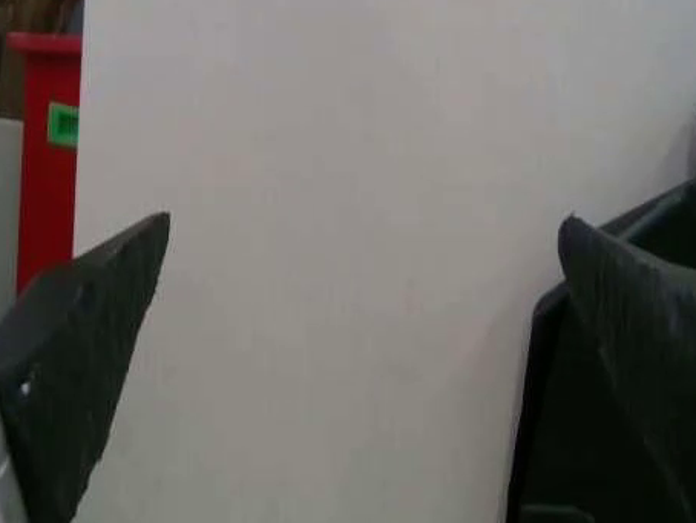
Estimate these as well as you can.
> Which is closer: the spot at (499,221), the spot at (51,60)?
spot at (499,221)
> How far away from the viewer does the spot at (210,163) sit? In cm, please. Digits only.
47.7
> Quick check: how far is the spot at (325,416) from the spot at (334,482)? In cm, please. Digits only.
5.2
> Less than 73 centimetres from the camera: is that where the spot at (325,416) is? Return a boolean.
true
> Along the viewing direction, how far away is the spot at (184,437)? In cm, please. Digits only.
51.4
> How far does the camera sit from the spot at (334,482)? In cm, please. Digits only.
51.0
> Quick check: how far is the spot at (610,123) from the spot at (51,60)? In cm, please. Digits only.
65.6
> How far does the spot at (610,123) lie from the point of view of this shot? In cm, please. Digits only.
44.9
